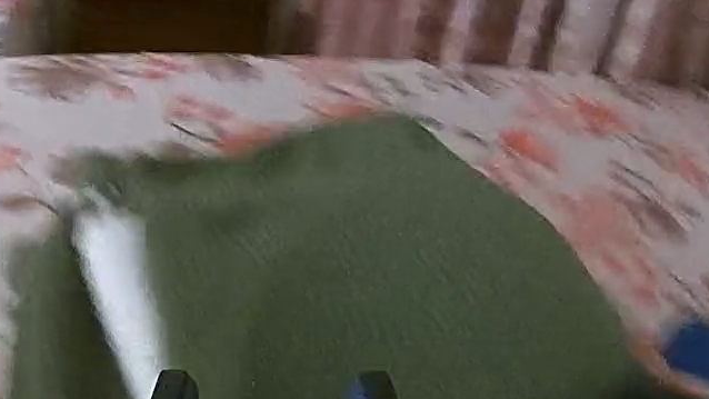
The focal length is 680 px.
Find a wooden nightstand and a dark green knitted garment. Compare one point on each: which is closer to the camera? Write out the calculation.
Wooden nightstand: pixel (130, 0), depth: about 144.8 cm
Dark green knitted garment: pixel (321, 256), depth: about 21.1 cm
Depths: 21.1 < 144.8
Closer: dark green knitted garment
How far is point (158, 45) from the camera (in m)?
1.511
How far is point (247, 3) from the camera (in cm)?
150.5
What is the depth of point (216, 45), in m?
1.537
